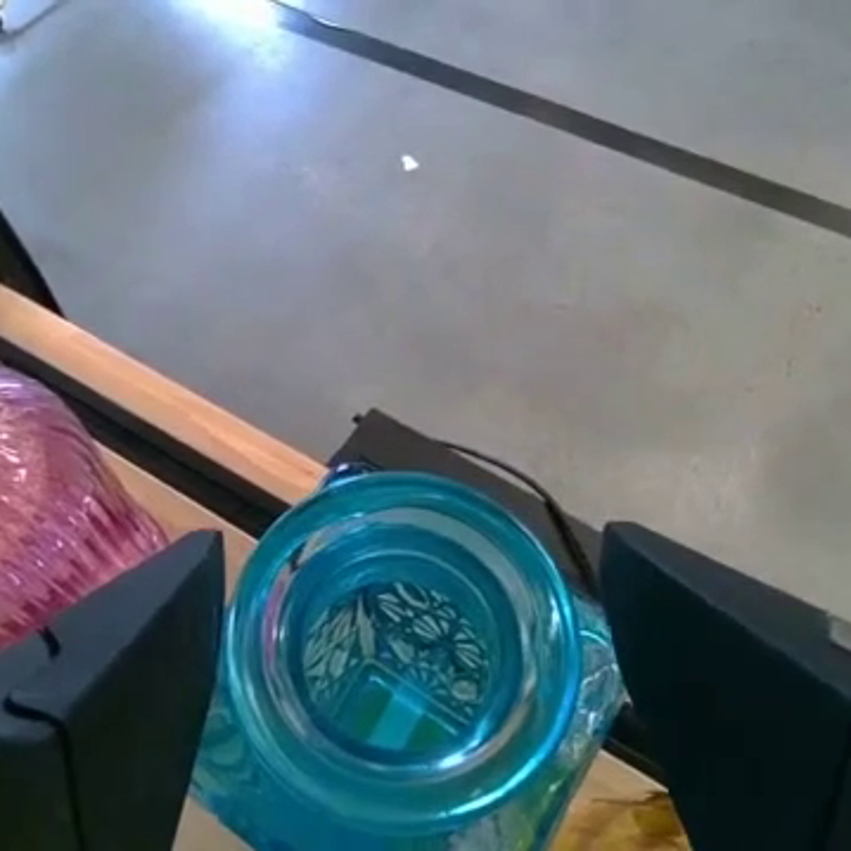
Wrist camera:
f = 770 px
Input: Does the ray from the fingers go within 1 inch of the vase at (404, 629)? Reply YES or NO.
Output: YES
